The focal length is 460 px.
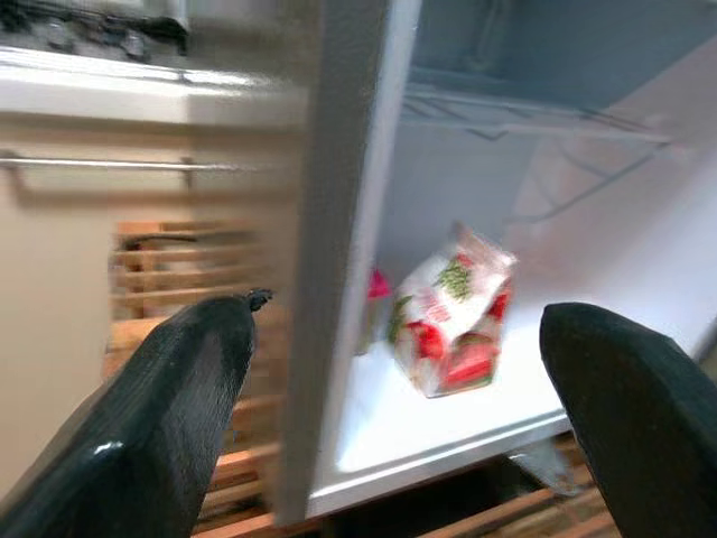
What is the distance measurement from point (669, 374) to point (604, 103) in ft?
1.567

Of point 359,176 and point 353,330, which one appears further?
point 353,330

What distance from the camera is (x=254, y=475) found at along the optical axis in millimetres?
291

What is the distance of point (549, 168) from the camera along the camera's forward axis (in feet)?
1.606

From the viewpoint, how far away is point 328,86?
0.480 feet

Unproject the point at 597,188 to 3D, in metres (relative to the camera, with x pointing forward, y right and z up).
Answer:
(0.478, 0.250, 0.085)

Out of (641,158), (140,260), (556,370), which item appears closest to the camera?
(556,370)

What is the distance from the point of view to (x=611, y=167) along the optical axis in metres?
0.460

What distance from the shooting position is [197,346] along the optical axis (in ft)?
0.236

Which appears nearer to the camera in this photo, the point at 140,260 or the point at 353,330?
the point at 353,330

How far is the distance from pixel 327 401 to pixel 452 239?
16.5 centimetres

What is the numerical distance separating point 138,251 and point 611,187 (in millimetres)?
531

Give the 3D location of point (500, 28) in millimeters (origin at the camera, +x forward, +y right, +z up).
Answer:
(538, 165, 288)

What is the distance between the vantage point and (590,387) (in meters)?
0.083

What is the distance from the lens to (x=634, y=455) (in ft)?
0.234

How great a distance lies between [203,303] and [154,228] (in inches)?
20.78

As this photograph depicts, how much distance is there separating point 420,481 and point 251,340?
0.259 metres

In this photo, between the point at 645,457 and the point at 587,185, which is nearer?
the point at 645,457

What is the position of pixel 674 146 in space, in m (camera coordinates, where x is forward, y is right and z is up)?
(0.403, 0.281, 0.111)

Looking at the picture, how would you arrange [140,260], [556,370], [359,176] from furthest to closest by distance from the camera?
[140,260]
[359,176]
[556,370]

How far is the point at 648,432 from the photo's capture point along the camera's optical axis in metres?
0.067

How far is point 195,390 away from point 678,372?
0.073m

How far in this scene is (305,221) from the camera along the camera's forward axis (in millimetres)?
174
